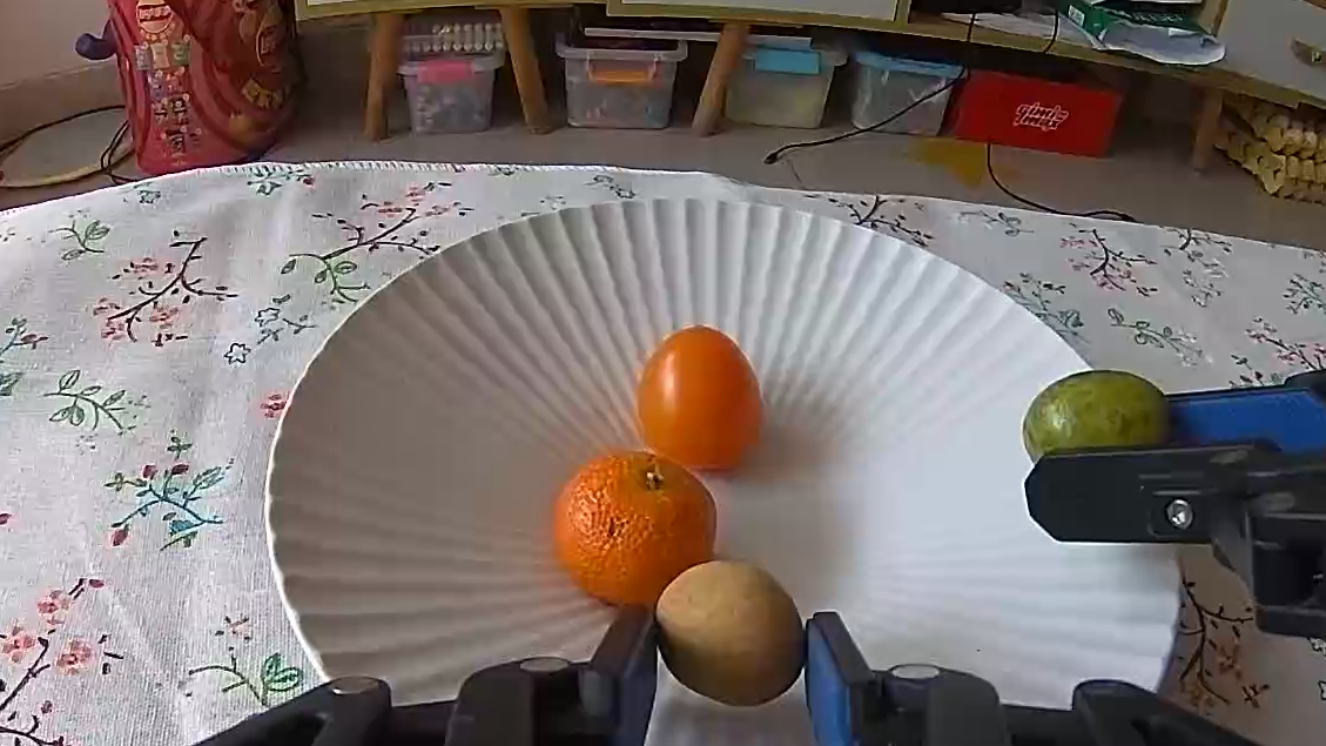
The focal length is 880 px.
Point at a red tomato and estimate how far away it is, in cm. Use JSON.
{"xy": [699, 396], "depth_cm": 22.1}
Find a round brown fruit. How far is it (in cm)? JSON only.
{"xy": [732, 624], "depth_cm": 14.6}
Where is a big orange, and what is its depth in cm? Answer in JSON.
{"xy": [634, 518], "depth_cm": 18.6}
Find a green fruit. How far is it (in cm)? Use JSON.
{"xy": [1084, 412], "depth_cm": 16.8}
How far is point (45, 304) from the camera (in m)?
0.244
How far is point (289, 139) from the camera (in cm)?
105.4
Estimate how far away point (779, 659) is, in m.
0.147
